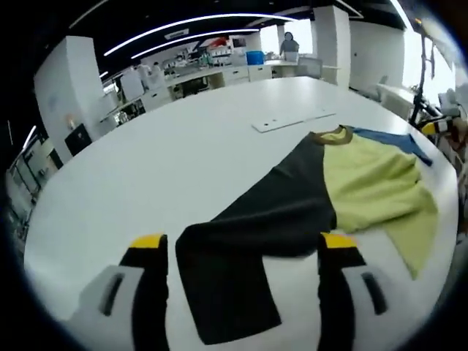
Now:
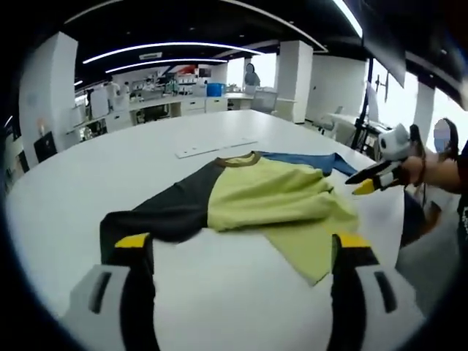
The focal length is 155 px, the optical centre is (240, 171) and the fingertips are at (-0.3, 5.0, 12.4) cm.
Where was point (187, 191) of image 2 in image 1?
[296, 180]
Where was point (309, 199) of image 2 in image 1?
[412, 190]
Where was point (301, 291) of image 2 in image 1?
[409, 286]
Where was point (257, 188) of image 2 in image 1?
[370, 174]
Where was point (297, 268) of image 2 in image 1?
[408, 264]
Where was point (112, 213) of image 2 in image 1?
[196, 228]
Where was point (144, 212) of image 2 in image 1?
[245, 219]
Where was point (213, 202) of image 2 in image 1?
[334, 195]
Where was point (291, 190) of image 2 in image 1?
[393, 177]
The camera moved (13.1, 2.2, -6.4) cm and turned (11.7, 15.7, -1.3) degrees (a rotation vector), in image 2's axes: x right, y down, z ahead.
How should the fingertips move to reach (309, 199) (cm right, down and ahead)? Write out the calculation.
Match in image 1: (412, 190)
Lens distortion: too large to triangulate
Depth ≈ 26.4 cm
Right of the camera ≈ 12.9 cm
Down from the camera ≈ 5.3 cm
From the fingertips = (right, down, depth) - fingertips = (12.9, 5.3, 26.4) - (-0.3, 5.0, 12.4) = (13.2, 0.3, 14.0) cm
Is that point where the fingertips would close? no
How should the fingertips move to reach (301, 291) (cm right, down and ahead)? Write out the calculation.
Match in image 1: (409, 286)
Lens distortion: too large to triangulate
Depth ≈ 14.6 cm
Right of the camera ≈ 8.1 cm
Down from the camera ≈ 15.8 cm
From the fingertips = (right, down, depth) - fingertips = (8.1, 15.8, 14.6) - (-0.3, 5.0, 12.4) = (8.4, 10.8, 2.2) cm
Is that point where the fingertips would close? no
